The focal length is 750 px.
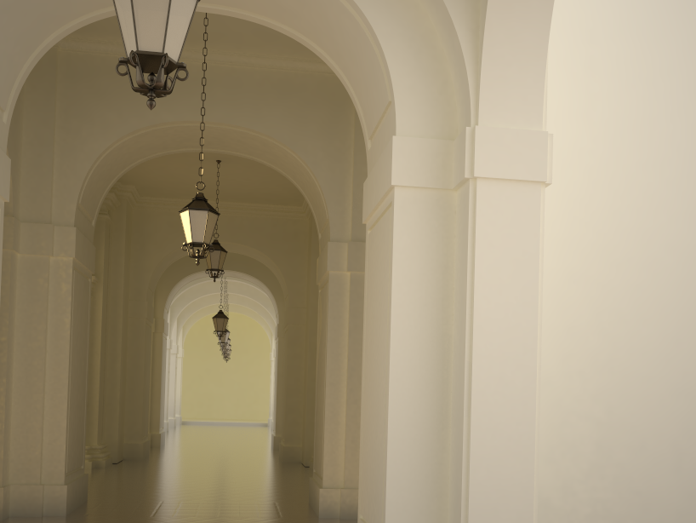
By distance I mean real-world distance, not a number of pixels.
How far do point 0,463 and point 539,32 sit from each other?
26.7 feet

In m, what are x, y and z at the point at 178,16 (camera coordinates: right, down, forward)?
(-0.92, -1.30, 4.25)

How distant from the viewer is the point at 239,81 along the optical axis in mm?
11241

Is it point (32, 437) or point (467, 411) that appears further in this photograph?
point (32, 437)

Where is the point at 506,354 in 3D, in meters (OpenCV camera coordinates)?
(1.30, 0.76, 6.06)

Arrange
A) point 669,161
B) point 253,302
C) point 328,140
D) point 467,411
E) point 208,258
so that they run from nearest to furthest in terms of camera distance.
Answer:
point 467,411 < point 669,161 < point 328,140 < point 208,258 < point 253,302

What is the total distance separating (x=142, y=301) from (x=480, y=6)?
14.1m

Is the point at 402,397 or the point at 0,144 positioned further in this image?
the point at 0,144

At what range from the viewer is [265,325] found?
132ft

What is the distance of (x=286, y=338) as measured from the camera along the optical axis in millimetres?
19779

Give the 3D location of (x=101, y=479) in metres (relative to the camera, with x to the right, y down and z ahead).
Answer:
(-4.77, 4.18, 13.88)

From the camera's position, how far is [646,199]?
8.46 meters

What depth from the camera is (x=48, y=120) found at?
1063 cm

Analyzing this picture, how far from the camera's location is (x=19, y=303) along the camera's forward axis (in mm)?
10137

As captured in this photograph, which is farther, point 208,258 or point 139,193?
point 139,193

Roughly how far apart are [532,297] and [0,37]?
16.8 ft

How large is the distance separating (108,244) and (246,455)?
704 cm

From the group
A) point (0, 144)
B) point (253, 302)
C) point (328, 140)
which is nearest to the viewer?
point (0, 144)

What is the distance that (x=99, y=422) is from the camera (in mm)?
16678

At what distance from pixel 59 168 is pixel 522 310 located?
286 inches

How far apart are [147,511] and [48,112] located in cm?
575

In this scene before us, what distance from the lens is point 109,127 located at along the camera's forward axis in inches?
427

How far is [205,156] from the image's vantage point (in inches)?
621
